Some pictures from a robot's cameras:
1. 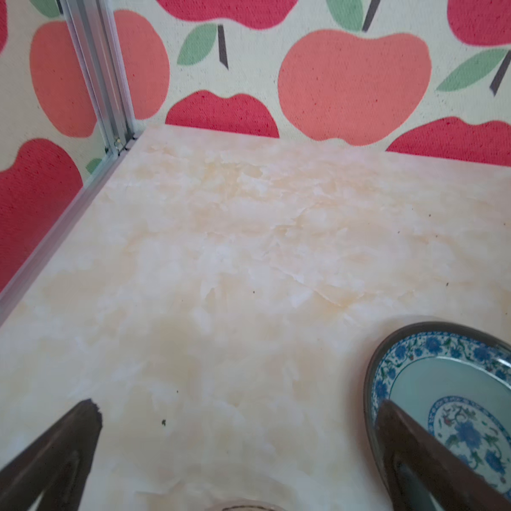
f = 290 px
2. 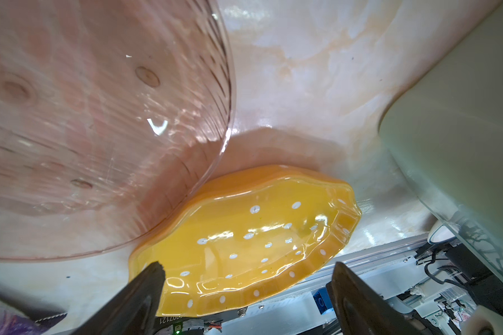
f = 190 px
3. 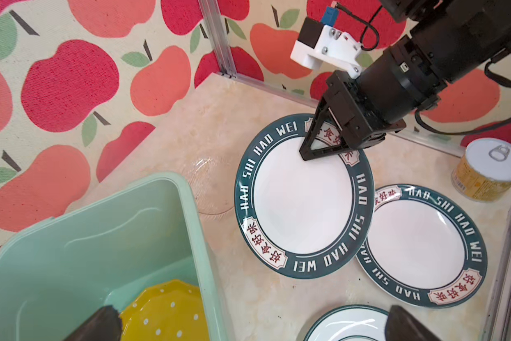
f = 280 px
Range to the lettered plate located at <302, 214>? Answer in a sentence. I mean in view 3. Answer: That's 33.7 cm.
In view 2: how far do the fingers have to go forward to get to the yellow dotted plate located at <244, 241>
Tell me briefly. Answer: Estimated 5.6 cm.
